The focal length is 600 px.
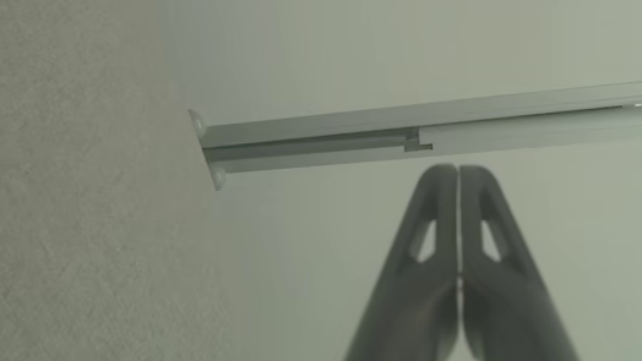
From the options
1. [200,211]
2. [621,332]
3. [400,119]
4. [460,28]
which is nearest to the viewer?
[200,211]

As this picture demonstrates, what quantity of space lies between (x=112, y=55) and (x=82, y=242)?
0.099 m

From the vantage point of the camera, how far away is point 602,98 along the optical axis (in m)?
0.637

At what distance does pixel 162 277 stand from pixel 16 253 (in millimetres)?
107

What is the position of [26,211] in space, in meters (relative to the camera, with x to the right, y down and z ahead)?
(-0.107, 0.011, 0.254)

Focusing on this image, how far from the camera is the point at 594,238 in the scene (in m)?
0.735

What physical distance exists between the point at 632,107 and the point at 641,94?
0.072 feet

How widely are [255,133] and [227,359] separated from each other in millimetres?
353

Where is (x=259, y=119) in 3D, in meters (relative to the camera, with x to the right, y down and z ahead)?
(-0.067, -0.070, 0.717)

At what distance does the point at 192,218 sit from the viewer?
1.307 feet

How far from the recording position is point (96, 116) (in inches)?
12.11

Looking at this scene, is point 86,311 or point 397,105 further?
point 397,105

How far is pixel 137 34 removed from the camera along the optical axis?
1.164ft

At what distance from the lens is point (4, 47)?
252 mm

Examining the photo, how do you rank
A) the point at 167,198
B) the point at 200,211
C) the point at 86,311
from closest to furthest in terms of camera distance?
the point at 86,311 → the point at 167,198 → the point at 200,211

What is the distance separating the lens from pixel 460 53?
639 millimetres

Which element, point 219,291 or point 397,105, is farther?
point 397,105

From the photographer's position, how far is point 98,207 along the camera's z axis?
30.1 centimetres

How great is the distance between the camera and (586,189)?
2.308 feet

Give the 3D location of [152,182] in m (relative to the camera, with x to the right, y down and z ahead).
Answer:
(-0.088, 0.001, 0.353)

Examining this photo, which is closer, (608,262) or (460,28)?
(460,28)

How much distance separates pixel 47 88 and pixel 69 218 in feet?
0.178

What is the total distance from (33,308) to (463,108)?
51.6cm
